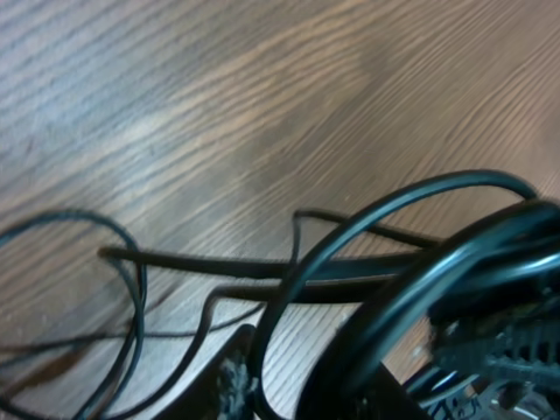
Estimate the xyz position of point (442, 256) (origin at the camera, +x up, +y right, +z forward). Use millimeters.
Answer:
(-10, 36, 81)

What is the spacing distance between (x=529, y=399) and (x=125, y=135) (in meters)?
0.401

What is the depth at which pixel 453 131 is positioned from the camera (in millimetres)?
388

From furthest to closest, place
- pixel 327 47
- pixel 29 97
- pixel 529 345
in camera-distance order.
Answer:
pixel 327 47
pixel 29 97
pixel 529 345

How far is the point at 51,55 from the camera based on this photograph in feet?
0.729

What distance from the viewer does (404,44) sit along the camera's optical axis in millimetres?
348

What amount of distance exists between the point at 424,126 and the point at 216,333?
0.271 metres

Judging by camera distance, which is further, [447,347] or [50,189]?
[50,189]

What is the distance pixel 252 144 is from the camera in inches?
11.15

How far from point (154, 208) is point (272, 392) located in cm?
17.4

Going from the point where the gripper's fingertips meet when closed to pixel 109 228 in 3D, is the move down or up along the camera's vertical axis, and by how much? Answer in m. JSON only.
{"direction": "up", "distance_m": 0.023}

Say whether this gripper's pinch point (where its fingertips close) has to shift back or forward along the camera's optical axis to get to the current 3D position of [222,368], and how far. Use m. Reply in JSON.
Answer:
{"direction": "back", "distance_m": 0.025}

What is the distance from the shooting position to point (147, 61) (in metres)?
0.246

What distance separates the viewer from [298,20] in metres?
0.294

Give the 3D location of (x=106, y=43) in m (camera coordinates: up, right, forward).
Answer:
(0.101, -0.104, 0.234)

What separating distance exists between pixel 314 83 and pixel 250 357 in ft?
0.860

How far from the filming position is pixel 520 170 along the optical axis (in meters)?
0.452

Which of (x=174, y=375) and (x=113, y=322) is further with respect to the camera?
(x=174, y=375)

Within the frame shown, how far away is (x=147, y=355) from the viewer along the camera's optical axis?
0.846ft

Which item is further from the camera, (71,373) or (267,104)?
(267,104)

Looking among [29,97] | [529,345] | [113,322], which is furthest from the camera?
[113,322]

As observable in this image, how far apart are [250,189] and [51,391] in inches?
6.94

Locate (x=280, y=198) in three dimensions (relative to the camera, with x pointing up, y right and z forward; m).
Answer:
(0.009, 0.001, 0.297)

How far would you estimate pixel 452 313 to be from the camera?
11.1cm

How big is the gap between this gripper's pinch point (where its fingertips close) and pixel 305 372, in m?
0.247

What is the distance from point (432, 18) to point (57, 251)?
0.377 meters

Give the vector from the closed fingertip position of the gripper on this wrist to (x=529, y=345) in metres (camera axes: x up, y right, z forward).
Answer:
(-0.006, 0.068, 0.011)
